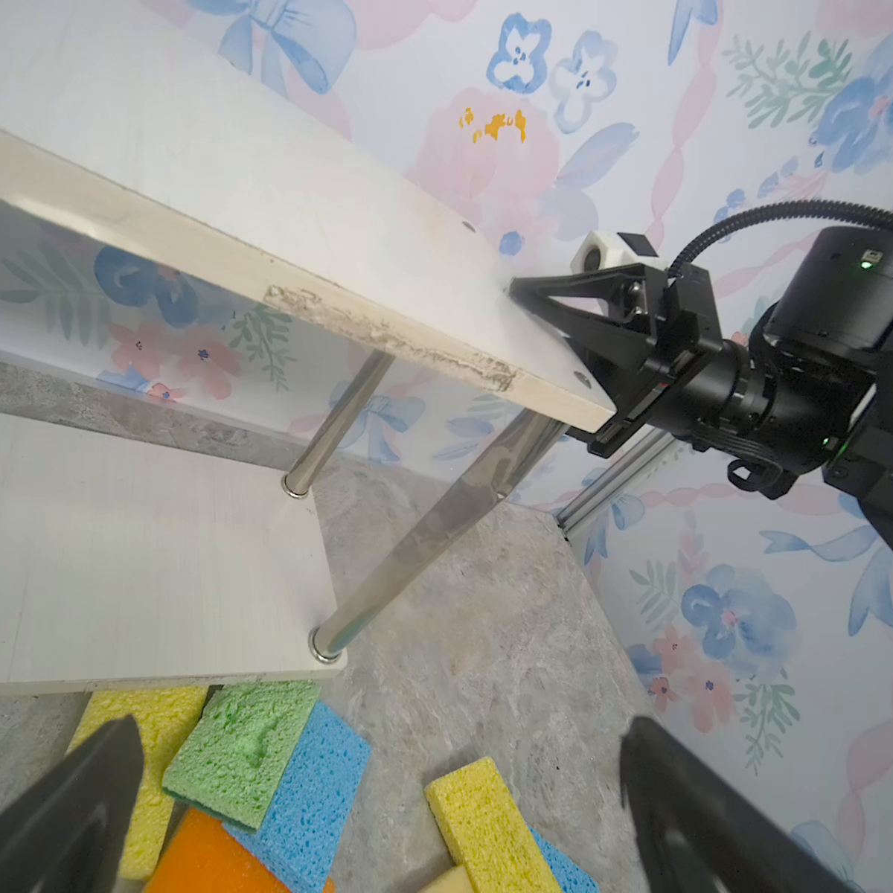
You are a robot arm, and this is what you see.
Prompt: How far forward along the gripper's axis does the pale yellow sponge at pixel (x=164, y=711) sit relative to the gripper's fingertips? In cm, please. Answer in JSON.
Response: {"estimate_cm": 19.1}

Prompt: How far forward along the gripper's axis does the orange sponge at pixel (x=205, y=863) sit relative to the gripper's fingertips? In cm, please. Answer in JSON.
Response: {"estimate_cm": 11.6}

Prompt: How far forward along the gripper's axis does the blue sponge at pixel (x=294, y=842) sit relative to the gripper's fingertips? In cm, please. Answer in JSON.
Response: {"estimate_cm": 13.3}

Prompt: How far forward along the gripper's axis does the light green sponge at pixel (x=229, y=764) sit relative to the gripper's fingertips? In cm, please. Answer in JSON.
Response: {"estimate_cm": 15.5}

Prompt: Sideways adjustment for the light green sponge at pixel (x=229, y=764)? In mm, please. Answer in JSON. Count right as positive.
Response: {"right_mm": -98}

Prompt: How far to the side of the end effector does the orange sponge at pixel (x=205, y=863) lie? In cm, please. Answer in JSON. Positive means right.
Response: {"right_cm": -10.9}

